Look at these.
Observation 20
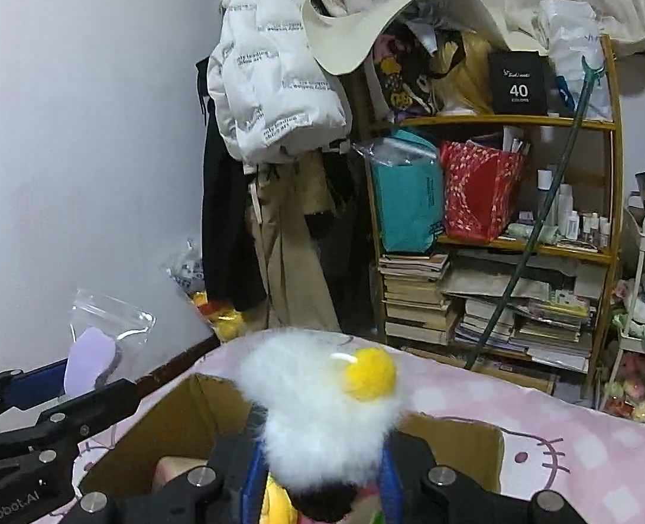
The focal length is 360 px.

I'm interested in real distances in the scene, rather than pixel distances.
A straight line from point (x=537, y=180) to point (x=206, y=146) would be 95.0 cm long.
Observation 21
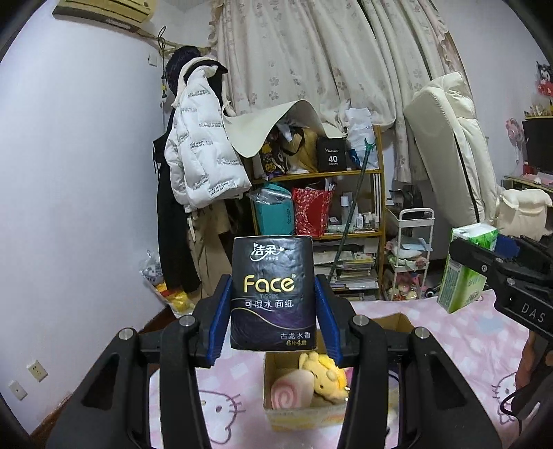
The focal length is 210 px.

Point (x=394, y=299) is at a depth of 98.1 cm.
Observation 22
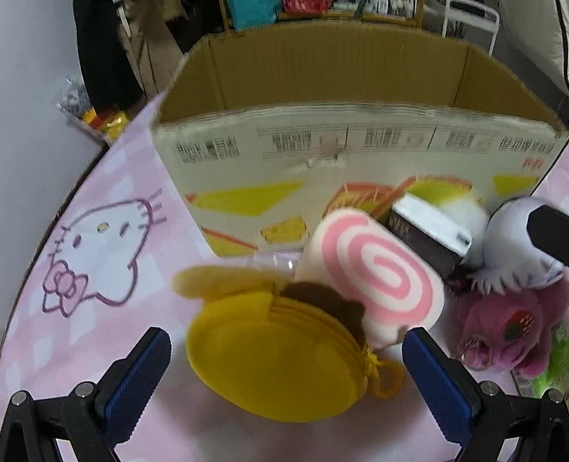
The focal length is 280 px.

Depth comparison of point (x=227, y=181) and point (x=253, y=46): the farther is point (x=253, y=46).
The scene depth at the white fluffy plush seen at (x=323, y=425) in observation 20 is 9.3 cm.
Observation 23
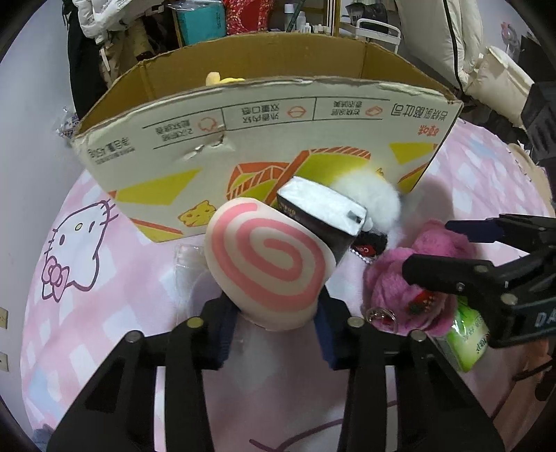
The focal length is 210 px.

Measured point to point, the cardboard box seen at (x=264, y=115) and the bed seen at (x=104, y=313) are 18.8 cm apart.
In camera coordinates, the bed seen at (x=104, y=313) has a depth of 12.6 cm.
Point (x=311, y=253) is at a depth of 10.7 cm.
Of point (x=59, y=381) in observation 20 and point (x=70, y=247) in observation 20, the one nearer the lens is point (x=59, y=381) in observation 20.
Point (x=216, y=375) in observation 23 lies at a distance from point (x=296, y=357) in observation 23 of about 5.4 cm.
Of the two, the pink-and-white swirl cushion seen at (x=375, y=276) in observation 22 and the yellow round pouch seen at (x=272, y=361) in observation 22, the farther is the pink-and-white swirl cushion.
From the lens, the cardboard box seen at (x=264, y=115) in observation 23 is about 8.4 cm away.
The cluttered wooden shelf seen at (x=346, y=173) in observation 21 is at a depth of 97.3 cm.
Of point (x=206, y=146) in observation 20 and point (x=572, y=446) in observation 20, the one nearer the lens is point (x=572, y=446) in observation 20.
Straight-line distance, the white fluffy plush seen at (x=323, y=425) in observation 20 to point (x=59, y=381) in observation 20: 16.0 cm.
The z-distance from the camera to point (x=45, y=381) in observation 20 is 14.8 cm.
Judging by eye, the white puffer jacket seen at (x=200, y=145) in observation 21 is 76.8 cm from the camera.
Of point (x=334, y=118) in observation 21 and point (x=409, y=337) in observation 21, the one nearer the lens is point (x=409, y=337) in observation 21.
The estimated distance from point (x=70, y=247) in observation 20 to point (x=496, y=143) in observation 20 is 122.0 cm.
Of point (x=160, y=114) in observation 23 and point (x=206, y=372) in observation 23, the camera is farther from point (x=206, y=372) in observation 23.
